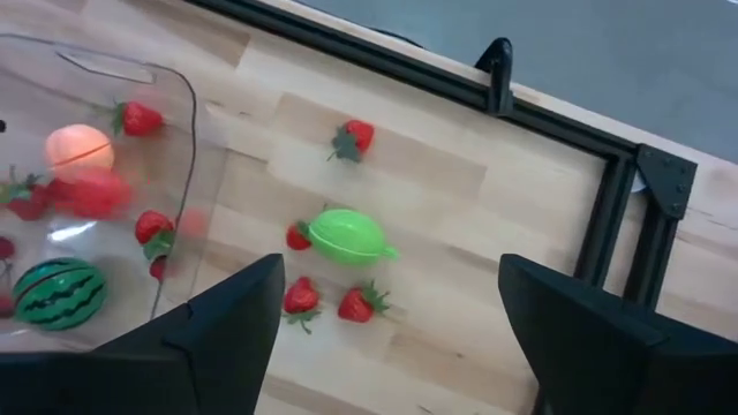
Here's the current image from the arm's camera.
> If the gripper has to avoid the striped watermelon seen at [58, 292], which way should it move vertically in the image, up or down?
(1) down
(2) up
2
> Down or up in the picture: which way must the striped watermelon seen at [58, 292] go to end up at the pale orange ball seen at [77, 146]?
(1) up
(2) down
1
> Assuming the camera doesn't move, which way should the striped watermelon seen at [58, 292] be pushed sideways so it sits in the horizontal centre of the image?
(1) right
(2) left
1
